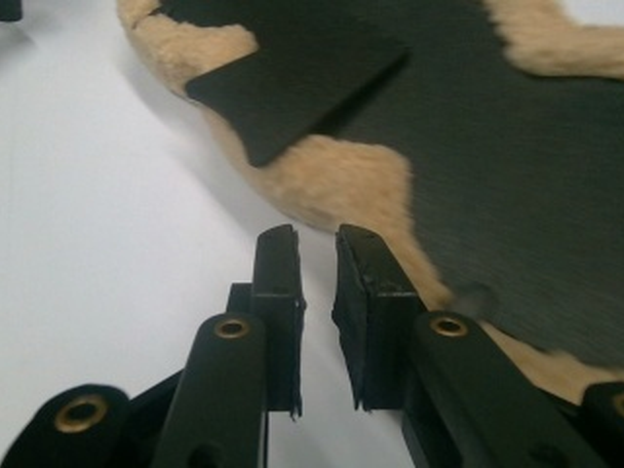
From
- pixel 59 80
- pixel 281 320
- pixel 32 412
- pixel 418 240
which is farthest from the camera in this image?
pixel 59 80

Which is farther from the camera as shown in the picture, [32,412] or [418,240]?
[32,412]

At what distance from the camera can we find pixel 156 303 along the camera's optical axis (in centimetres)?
14.7

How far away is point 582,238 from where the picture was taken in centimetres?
10.2

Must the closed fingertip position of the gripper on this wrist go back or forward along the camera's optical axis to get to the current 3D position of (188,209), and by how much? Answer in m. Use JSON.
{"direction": "forward", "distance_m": 0.051}

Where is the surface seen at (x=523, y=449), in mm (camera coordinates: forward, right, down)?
(48, 23, 24)

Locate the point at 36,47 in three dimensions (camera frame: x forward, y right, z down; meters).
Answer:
(0.233, -0.160, -0.108)

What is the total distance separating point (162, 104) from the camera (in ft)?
0.639

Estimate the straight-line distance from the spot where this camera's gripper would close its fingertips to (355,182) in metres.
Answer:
0.024

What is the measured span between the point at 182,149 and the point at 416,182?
0.105 metres

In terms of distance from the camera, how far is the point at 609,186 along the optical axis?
0.128 m

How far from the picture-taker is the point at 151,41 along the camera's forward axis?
0.178 m

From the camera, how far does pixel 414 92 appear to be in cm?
14.2

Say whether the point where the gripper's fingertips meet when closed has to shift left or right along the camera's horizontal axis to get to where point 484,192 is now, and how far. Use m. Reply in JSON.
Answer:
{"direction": "right", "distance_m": 0.051}

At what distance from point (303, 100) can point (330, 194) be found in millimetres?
38

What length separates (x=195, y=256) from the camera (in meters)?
0.154

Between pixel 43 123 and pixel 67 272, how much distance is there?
9.1 centimetres

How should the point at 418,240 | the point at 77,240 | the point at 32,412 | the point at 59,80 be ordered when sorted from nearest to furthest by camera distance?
the point at 418,240 < the point at 32,412 < the point at 77,240 < the point at 59,80

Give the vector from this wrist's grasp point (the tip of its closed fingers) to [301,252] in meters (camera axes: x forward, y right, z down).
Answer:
(0.033, -0.004, 0.000)

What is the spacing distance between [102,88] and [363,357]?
0.652 feet

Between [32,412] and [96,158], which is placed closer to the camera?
[32,412]

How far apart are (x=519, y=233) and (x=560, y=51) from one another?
81mm

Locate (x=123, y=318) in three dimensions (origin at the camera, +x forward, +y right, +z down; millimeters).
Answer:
(145, -67, 30)

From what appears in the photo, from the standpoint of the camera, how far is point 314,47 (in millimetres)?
158

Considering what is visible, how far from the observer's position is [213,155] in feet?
0.576

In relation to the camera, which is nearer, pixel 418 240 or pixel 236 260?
pixel 418 240
